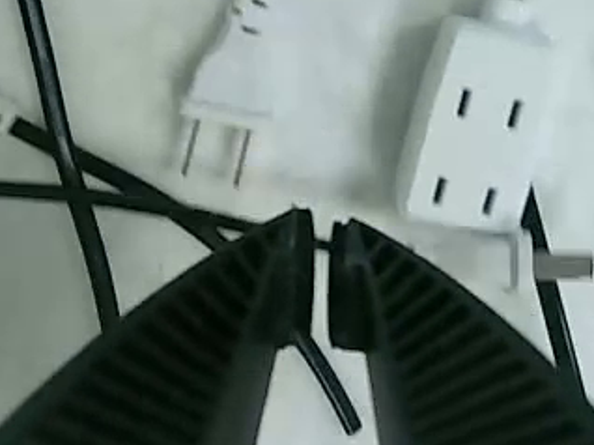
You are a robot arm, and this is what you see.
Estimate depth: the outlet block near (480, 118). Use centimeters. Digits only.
18.3

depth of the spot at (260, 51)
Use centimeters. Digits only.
20.3

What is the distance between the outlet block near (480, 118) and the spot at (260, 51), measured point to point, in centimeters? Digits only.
5.6

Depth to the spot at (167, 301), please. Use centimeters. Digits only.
11.2

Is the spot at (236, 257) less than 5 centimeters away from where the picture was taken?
No

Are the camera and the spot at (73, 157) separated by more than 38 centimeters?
No

